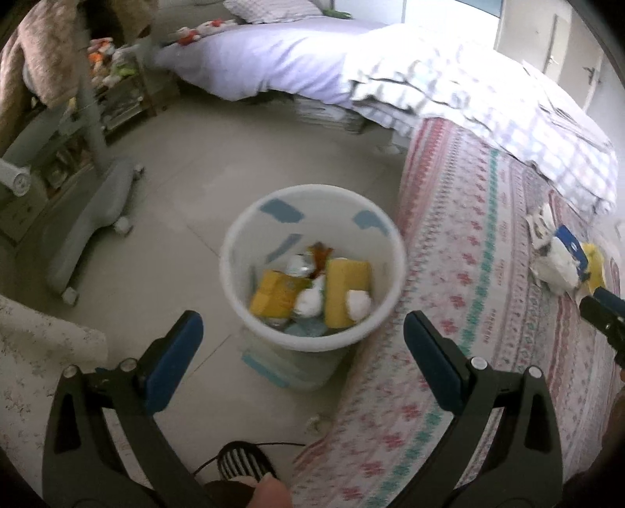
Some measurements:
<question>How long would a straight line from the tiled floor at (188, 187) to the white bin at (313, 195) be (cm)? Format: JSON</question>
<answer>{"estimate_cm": 59.8}</answer>
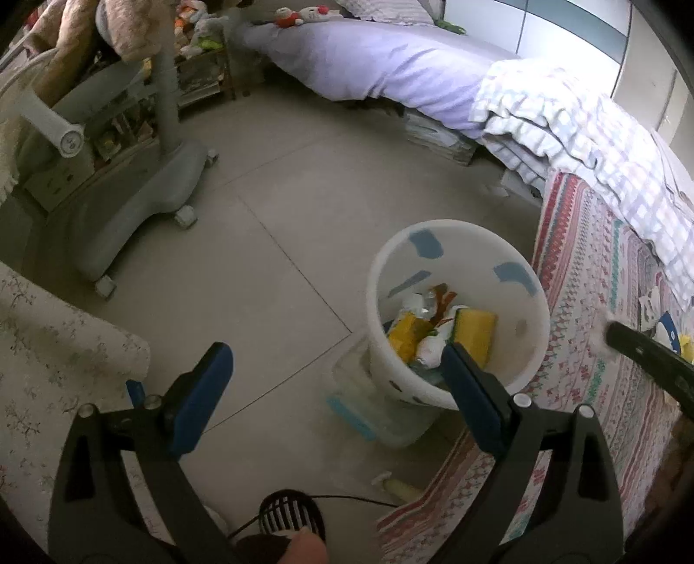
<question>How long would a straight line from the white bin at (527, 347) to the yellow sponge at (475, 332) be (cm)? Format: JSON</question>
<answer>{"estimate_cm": 6.9}</answer>
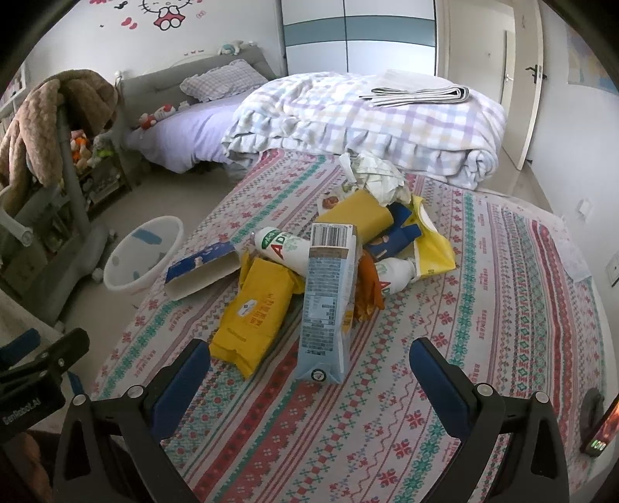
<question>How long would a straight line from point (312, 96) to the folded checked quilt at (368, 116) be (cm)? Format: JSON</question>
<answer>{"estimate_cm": 18.8}</answer>
